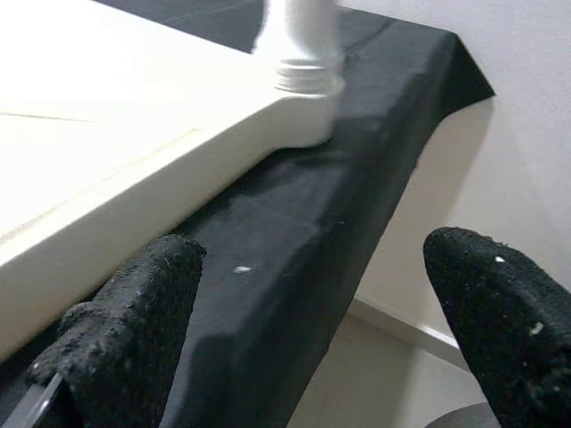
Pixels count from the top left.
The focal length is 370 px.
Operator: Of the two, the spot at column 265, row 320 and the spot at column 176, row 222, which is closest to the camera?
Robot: The spot at column 265, row 320.
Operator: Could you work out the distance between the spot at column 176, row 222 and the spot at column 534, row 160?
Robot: Roughly 56.1 cm.
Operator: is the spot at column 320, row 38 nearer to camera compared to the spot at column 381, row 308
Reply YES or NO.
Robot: YES.
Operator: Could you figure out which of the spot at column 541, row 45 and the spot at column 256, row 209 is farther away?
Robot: The spot at column 541, row 45.
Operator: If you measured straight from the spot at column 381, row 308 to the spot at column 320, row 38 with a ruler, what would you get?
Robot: Roughly 79.6 cm.
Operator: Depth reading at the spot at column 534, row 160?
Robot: Roughly 52.2 cm.
